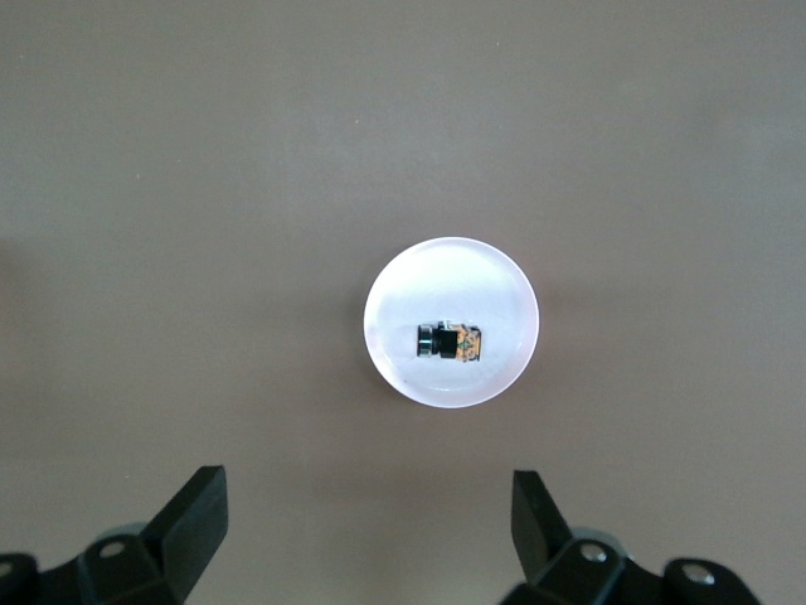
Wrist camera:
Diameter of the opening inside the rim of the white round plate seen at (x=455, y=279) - 17.1 cm
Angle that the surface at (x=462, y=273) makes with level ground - 3 deg
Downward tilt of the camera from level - 81 deg
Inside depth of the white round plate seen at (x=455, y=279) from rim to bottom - 1.0 cm
